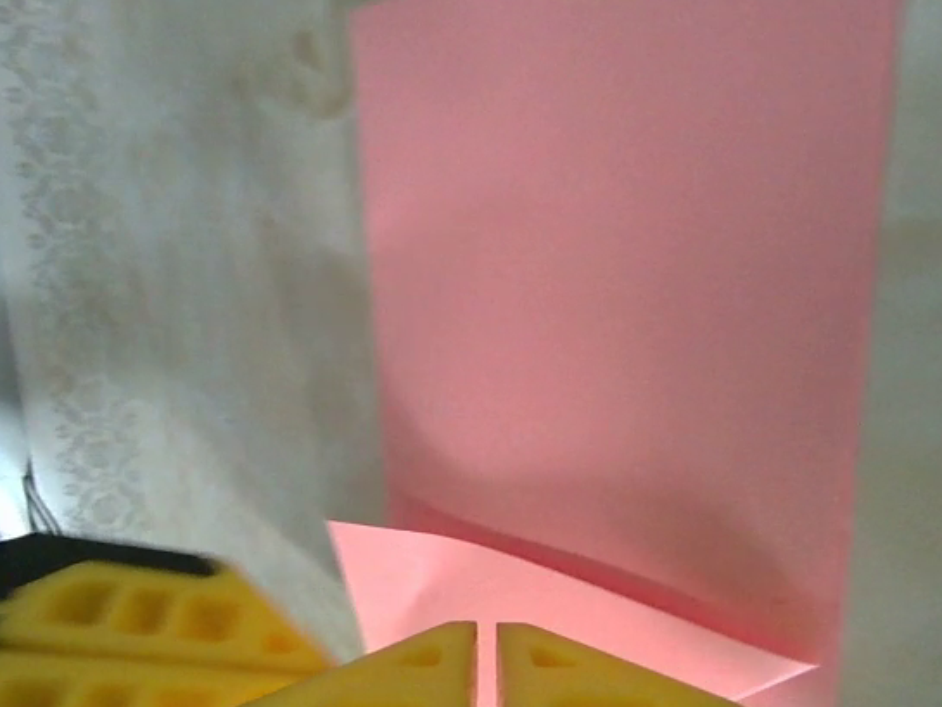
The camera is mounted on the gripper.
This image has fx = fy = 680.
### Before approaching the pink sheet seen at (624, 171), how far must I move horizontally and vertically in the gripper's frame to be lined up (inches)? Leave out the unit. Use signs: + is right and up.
(+0.8, +2.3)

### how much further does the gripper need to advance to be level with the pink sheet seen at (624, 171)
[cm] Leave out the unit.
3.5

